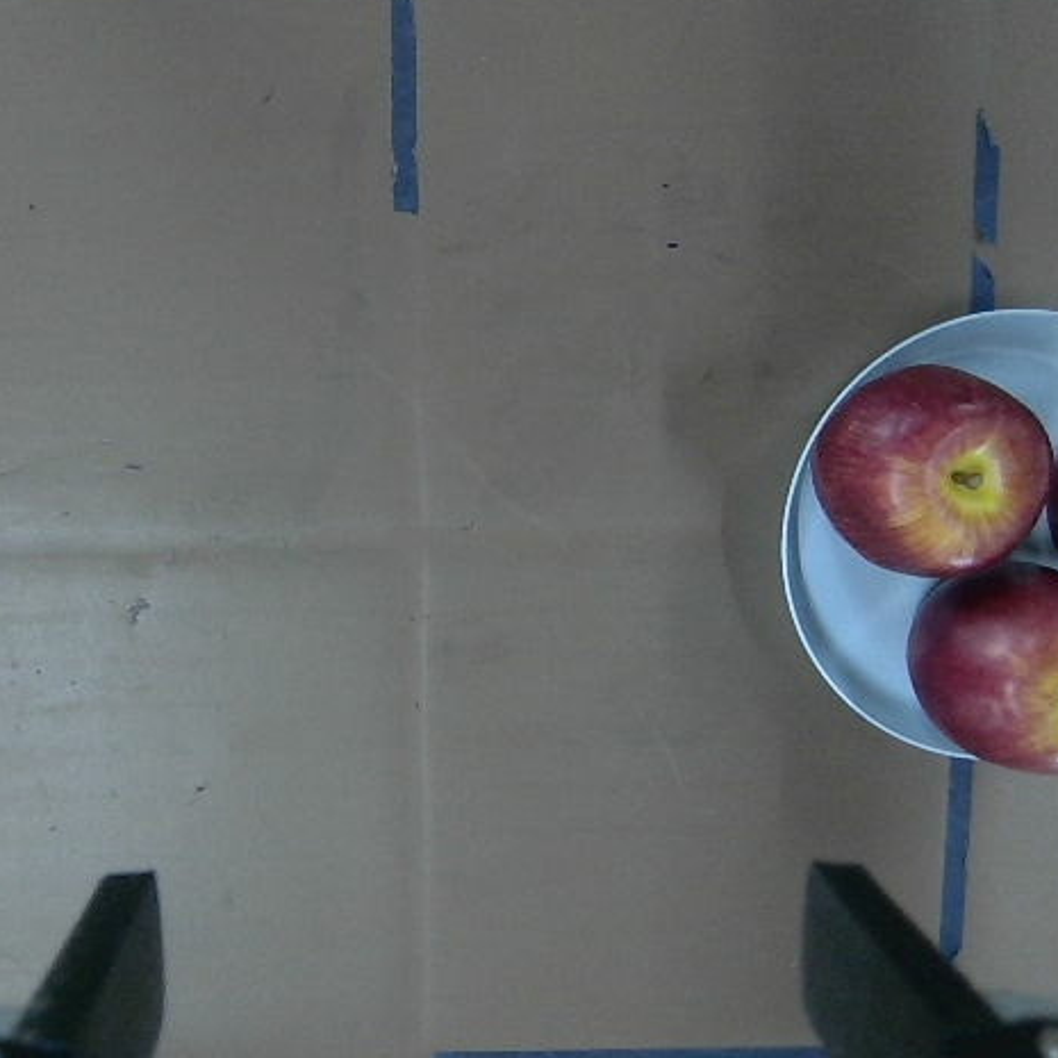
gripper aperture needed for the apple at (x=931, y=460) (millimetres)? A rough figure will do. Tell me briefly.
About 78 millimeters across.
Estimate the distance from the camera to the apple at (x=931, y=460). (Unit: millimetres) A rough figure will do. Tell me briefly.
Close to 371 millimeters.
